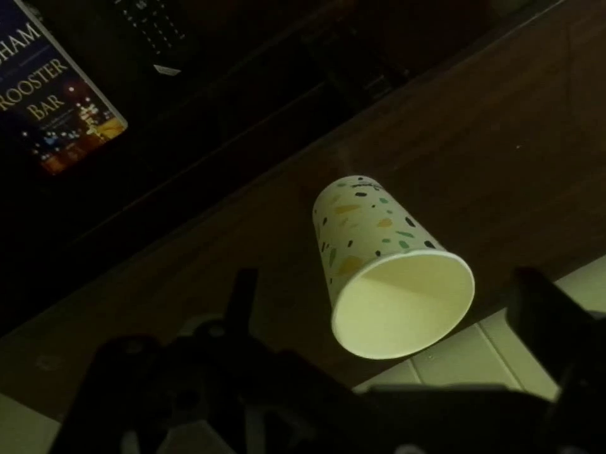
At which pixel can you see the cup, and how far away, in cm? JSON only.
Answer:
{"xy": [374, 220], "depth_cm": 28.0}

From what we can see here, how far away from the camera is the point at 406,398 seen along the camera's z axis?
0.094 metres

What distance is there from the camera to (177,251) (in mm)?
346

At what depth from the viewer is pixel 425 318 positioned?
0.303 meters

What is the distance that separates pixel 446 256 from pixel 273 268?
6.33 inches

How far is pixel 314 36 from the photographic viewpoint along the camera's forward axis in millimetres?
515

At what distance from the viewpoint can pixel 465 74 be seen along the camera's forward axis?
1.034ft

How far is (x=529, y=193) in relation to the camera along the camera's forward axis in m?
0.393

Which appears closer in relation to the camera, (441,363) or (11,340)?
(11,340)

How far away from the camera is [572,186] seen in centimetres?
39.9

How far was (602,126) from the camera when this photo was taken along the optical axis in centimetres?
36.9

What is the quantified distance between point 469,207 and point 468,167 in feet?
0.130

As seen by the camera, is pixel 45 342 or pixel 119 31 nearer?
pixel 45 342

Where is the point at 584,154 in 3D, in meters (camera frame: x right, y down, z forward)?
(0.230, -0.060, 0.382)

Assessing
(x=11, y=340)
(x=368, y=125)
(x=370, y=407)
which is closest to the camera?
(x=370, y=407)

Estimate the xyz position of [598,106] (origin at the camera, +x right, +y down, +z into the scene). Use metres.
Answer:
(0.226, -0.092, 0.357)

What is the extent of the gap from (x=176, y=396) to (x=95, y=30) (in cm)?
47.7

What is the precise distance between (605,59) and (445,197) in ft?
0.477
